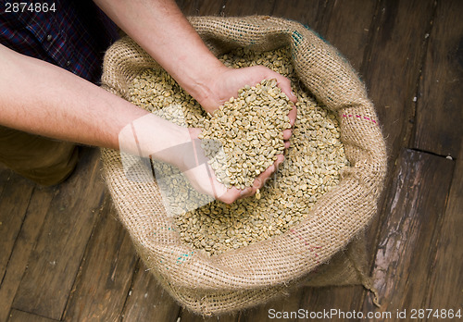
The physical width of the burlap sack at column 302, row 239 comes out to 0.523 m.
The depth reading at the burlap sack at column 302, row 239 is 1.058 m.
